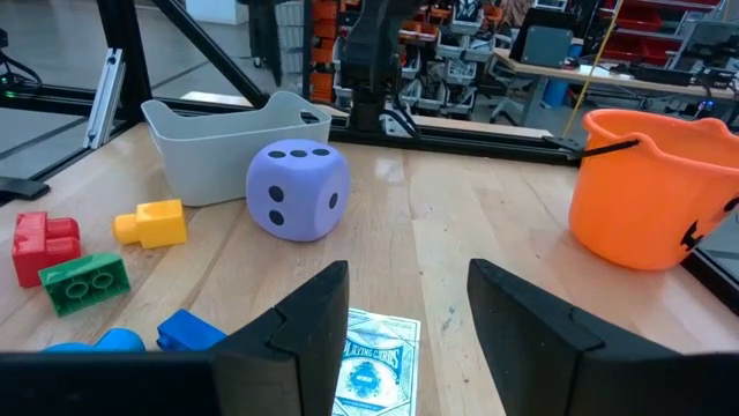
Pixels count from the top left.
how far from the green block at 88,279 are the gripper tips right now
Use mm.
My estimate: 279 mm.
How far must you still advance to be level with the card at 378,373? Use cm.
9.0 cm from the fingertips.
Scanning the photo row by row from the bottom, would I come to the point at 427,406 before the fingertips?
Yes.
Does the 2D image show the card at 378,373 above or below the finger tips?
In the 2D image, the card at 378,373 is below the finger tips.
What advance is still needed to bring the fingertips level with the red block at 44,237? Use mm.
Approx. 173 mm.
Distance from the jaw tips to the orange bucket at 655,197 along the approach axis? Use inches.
Close to 8.7 in.
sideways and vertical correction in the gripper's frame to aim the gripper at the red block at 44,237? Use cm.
You'd move 27.2 cm left and 6.8 cm down.
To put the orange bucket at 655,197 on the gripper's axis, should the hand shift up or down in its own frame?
It's down.
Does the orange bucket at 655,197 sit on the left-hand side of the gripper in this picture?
no
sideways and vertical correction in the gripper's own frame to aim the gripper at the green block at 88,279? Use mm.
Go 222 mm left and 89 mm down.
